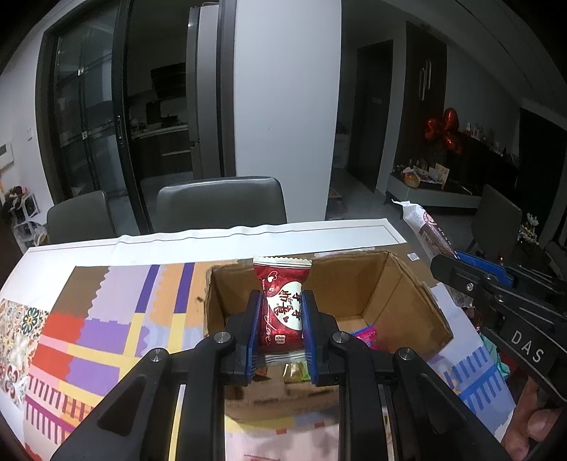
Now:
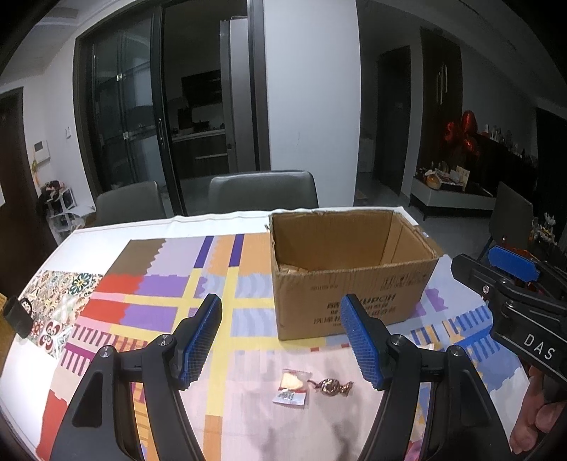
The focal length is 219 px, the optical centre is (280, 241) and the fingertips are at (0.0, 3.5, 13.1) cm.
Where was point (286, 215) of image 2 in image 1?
[233, 267]
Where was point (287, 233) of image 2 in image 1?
[236, 288]
